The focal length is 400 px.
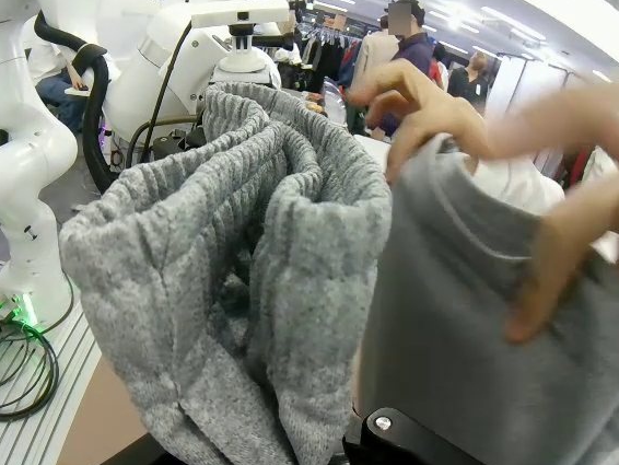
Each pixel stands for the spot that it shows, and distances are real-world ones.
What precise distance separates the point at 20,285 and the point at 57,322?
11.9cm

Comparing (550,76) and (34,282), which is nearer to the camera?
(34,282)

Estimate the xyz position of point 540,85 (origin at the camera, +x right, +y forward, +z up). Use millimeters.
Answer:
(3347, 4799, 2153)

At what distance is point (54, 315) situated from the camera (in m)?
0.70

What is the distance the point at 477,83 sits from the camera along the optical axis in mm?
3970

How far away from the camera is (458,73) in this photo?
3953 mm

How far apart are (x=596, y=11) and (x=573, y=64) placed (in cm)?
141.5

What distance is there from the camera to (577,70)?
14.334 ft

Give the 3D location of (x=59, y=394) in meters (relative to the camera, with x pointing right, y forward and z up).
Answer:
(-0.454, 0.576, -0.290)

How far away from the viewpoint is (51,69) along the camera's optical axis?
2335 mm

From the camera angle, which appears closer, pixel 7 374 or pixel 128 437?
pixel 128 437

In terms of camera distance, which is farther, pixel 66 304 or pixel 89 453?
pixel 66 304

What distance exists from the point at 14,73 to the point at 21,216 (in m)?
0.26

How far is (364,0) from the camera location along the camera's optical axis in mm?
5156

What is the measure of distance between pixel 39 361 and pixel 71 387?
9.1 cm

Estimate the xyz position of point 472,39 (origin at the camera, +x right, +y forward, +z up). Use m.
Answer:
(2.468, 5.154, 2.919)

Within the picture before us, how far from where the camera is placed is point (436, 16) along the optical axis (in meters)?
5.04

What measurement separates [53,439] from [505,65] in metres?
6.78

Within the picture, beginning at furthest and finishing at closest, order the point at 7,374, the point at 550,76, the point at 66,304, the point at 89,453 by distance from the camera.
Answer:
the point at 550,76
the point at 66,304
the point at 7,374
the point at 89,453

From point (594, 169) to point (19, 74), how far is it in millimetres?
4322

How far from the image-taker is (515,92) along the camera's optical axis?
5209 millimetres

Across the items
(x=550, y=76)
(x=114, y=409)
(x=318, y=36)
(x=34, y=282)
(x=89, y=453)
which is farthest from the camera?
(x=550, y=76)

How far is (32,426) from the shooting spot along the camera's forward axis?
0.50 m
